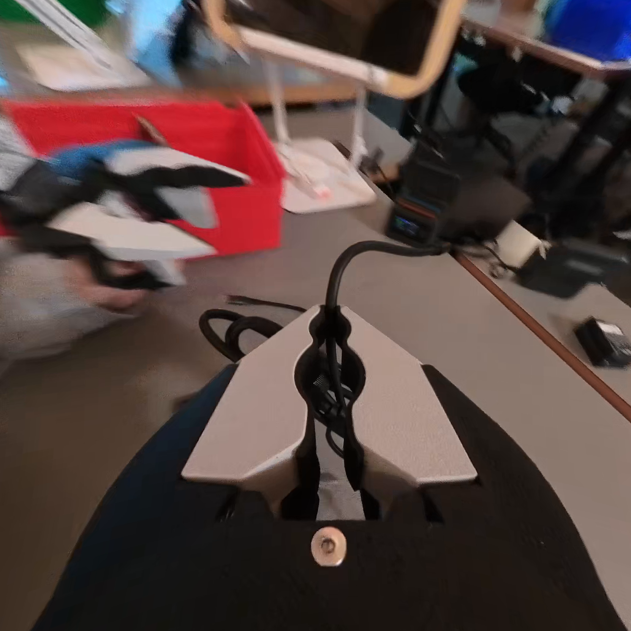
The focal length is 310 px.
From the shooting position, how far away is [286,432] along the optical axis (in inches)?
2.87

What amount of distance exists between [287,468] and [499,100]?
2694mm

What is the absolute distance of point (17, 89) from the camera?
1.812 ft

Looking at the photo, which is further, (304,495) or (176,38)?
(176,38)

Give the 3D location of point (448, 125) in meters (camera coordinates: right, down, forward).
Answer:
(1.020, -1.422, 2.369)

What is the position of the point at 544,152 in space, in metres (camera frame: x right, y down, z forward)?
(1.646, -1.151, 2.182)

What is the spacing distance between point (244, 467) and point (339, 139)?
72.3 centimetres

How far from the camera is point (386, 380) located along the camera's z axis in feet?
0.288

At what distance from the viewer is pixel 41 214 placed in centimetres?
20.8

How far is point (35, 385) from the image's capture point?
28.7 cm

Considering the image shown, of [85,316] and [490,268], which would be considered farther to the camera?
[490,268]

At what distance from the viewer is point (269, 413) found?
3.08 inches

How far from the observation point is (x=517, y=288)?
16.51 inches

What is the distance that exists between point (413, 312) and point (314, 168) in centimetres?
33.6

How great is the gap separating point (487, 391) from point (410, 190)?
12.02 inches

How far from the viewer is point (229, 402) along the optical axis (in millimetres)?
83

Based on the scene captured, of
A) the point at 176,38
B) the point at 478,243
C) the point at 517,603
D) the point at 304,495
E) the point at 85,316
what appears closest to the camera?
the point at 517,603

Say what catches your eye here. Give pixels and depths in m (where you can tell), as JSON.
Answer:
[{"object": "small black power box", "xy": [421, 202], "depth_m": 0.439}, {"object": "red plastic bin", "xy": [243, 147], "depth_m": 0.501}, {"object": "bundled thin black cable", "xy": [336, 285]}, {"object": "grey tabletop", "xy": [460, 324], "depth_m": 0.369}]
